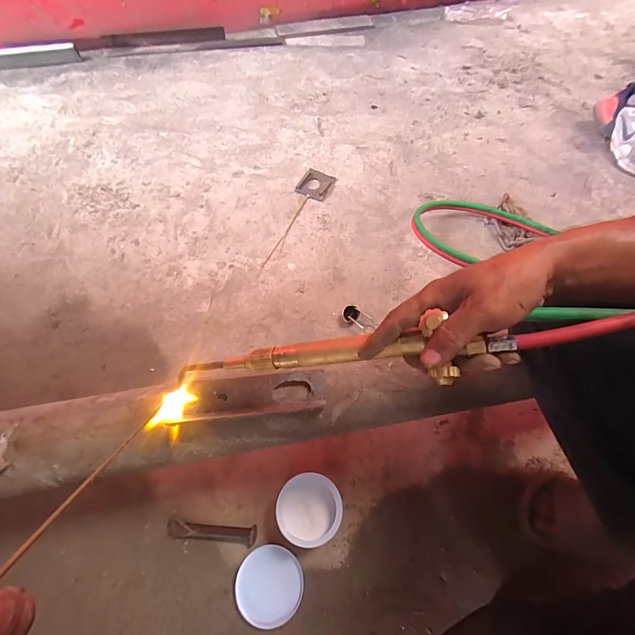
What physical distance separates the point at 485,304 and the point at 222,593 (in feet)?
1.96

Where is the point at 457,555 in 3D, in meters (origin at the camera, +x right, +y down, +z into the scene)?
(0.231, 0.391, 0.581)

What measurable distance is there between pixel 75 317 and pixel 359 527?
28.52 inches

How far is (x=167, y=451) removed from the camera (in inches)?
18.36

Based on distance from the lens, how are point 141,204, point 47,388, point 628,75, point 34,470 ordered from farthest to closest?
point 628,75 > point 141,204 > point 47,388 > point 34,470

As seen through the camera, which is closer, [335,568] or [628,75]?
[335,568]

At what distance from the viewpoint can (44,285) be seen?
816 mm

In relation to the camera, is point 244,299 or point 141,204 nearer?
point 244,299

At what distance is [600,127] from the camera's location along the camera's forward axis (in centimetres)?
104.1

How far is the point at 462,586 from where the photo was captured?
0.56 meters

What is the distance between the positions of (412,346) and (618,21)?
1889 millimetres

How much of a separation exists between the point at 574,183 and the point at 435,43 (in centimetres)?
76.2

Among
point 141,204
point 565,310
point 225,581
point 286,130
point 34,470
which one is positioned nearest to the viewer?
point 565,310

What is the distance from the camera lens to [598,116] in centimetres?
104.2

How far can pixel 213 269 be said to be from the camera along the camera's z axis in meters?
0.84

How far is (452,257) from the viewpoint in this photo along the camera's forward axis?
69.8 cm

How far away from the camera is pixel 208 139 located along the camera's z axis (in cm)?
105.4

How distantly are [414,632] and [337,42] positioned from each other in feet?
5.49

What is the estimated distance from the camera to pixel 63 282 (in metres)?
0.82

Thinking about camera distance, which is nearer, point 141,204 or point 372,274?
point 372,274

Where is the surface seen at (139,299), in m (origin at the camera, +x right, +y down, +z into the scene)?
(-0.405, -0.041, 0.802)

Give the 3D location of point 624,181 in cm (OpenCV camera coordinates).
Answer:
(84.9, -37.6, 97.6)

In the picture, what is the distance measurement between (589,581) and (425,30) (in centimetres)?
168.8
